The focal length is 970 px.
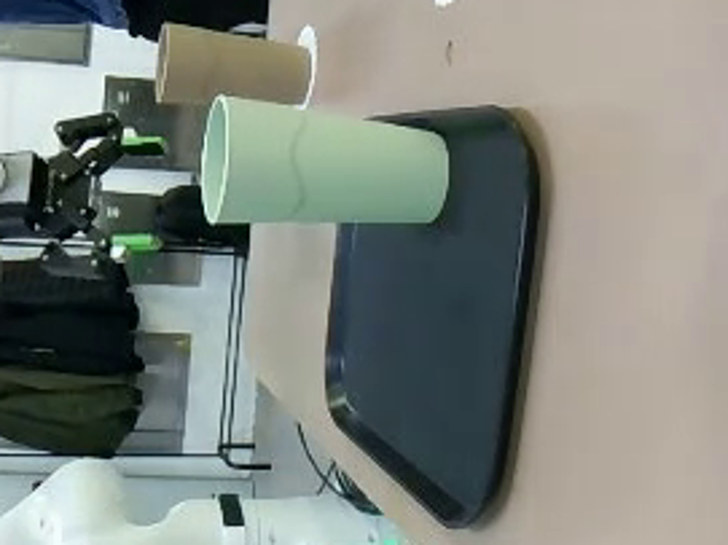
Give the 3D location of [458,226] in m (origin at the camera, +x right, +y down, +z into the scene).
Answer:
(0.062, -0.030, 0.639)

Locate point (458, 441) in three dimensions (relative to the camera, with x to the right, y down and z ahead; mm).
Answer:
(62, 107, 619)

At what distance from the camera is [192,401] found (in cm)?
448.7

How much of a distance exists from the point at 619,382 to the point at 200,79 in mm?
640

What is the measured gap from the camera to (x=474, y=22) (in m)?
0.644

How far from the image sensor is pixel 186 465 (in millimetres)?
4489

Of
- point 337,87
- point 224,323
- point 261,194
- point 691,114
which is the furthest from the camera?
point 224,323

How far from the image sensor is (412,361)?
701 mm

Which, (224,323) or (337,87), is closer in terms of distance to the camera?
(337,87)

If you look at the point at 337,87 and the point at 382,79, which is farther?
the point at 337,87

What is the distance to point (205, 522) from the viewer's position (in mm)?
1064

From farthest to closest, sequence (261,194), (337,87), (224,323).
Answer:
(224,323), (337,87), (261,194)

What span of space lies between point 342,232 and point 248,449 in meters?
3.854

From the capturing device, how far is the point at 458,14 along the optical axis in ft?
2.191

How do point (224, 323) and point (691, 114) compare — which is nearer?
point (691, 114)

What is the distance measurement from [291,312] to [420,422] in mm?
385

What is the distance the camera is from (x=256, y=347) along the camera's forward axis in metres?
1.176

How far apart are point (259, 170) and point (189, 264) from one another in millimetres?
3920

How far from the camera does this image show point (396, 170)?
651mm

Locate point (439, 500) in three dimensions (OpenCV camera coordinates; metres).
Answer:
(0.051, 0.148, 0.628)

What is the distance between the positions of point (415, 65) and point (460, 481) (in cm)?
32.0

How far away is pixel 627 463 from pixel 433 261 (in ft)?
0.849

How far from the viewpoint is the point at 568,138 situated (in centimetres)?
52.4
